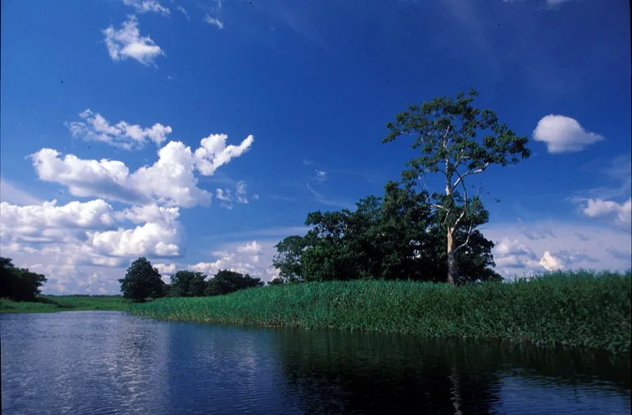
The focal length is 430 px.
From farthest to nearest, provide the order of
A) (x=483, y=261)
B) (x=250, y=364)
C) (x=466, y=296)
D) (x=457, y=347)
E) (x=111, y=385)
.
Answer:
(x=483, y=261)
(x=466, y=296)
(x=457, y=347)
(x=250, y=364)
(x=111, y=385)

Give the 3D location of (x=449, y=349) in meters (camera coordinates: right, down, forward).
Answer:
(5.83, 6.23, 19.02)

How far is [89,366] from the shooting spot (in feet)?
53.6

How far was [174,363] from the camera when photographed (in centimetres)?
1692

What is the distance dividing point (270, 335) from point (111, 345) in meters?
8.65

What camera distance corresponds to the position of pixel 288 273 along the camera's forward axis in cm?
5853

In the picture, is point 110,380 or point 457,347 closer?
point 110,380

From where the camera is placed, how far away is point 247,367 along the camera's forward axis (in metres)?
15.7

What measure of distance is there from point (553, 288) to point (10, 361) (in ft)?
74.0

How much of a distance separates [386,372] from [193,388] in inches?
240

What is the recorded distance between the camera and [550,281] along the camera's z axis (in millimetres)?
19609

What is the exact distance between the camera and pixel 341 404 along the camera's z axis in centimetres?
1064

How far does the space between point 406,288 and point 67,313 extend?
51231 millimetres

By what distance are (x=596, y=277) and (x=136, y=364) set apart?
16.6 m

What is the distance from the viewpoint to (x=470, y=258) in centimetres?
4334

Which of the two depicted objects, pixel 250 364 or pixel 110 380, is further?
pixel 250 364

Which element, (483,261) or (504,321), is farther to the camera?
(483,261)

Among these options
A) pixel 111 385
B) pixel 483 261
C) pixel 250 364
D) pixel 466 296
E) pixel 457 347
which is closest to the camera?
pixel 111 385

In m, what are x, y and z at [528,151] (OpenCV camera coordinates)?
(17.29, -4.56, 35.25)

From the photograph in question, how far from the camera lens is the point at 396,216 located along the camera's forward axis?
39500 millimetres

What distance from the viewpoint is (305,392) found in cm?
1195

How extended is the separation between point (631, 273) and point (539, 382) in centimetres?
851

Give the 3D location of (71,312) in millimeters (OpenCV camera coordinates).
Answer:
(-34663, 14895, 61531)
